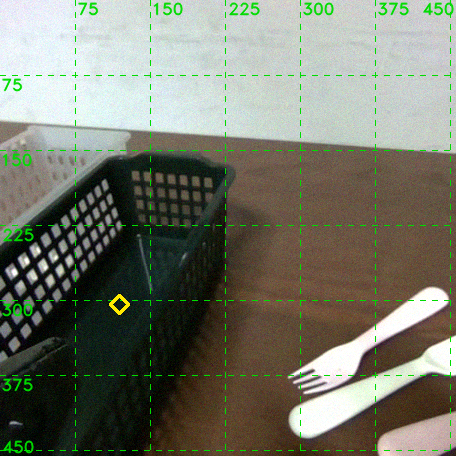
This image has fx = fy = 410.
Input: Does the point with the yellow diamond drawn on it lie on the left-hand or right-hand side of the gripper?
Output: Left.
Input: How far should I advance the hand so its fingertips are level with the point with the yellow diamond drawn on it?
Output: 20.9 centimetres.
